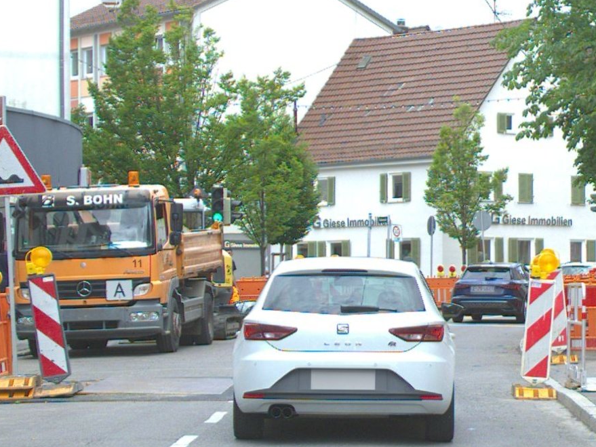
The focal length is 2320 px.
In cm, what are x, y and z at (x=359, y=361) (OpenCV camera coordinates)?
(45, 101, 1710)

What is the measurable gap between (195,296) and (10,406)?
1341 centimetres

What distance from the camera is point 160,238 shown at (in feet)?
118

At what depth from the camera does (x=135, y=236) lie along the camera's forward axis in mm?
36202

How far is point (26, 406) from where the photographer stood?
2296 centimetres

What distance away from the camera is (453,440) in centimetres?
1756

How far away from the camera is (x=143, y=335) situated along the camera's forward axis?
114 feet

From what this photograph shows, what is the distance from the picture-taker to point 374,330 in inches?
675

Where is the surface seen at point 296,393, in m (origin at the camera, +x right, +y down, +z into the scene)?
(-0.01, 1.25, 17.12)

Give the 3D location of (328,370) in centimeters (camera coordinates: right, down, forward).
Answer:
(23, 107, 1710)

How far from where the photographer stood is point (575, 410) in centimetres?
2268

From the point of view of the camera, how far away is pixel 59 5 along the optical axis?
5948 centimetres

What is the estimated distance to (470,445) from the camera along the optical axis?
692 inches
